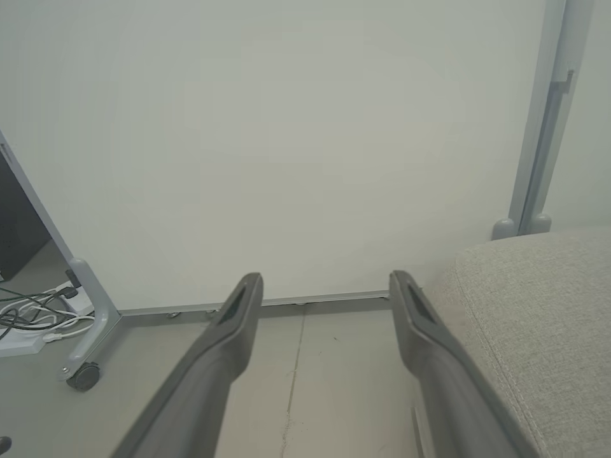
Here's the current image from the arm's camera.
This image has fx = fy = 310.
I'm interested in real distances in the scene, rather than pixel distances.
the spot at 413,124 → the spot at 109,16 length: 51.4 centimeters
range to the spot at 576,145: 54.8 centimeters
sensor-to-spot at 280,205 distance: 64.6 centimeters
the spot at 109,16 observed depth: 50.9 centimeters
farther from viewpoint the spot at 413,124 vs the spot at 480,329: the spot at 413,124
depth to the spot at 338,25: 49.4 centimeters
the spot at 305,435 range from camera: 52.8 centimeters
